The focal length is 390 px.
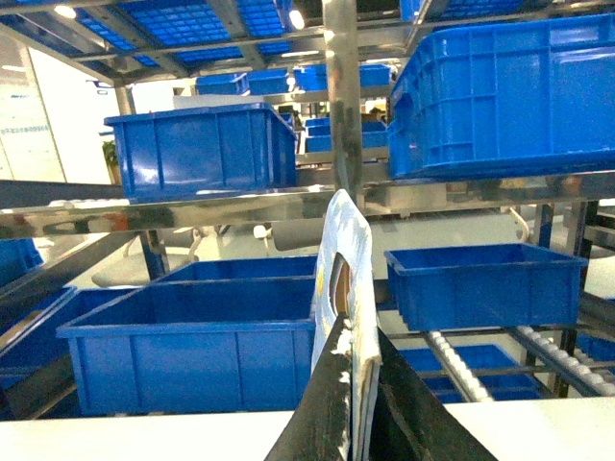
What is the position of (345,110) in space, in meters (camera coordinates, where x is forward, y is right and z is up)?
(0.479, 0.033, 0.159)

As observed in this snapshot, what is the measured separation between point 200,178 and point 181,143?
7.9 cm

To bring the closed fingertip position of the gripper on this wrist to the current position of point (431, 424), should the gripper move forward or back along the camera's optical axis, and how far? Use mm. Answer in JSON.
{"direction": "back", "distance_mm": 37}

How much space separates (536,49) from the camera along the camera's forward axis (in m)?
0.460

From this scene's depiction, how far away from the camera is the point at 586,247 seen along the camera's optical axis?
118.0cm

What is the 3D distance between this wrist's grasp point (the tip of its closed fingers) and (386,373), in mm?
27

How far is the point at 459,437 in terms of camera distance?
0.062 metres

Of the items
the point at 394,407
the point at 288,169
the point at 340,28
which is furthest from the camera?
the point at 288,169

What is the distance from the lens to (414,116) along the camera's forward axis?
22.75 inches

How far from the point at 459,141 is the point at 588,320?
33.63 inches

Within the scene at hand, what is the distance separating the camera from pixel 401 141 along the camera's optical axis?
703mm

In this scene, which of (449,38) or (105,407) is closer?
(449,38)

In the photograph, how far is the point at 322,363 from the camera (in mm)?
75

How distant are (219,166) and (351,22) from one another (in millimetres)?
428

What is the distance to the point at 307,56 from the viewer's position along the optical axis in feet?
3.590

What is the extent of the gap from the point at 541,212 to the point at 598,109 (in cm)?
85.2

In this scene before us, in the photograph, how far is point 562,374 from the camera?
80.3 cm

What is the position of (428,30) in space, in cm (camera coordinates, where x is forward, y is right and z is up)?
(92.1, 26.2, 50.1)

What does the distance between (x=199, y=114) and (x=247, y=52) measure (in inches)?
12.14

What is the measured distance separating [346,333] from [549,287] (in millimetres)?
1100

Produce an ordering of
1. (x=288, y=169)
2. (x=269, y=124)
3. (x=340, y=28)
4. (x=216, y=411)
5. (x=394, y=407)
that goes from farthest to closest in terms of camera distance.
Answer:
1. (x=288, y=169)
2. (x=269, y=124)
3. (x=216, y=411)
4. (x=340, y=28)
5. (x=394, y=407)

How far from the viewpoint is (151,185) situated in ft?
2.640

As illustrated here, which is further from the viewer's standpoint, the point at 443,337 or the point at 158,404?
the point at 443,337

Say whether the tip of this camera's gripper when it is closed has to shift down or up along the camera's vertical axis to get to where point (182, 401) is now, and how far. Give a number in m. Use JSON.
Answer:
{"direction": "down", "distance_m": 0.270}

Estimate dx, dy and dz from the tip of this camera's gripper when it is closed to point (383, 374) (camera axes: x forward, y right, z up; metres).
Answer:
(-0.026, 0.004, -0.004)

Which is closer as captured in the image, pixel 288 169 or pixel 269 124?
pixel 269 124

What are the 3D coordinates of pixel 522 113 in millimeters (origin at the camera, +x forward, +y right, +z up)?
(472, 250, 153)
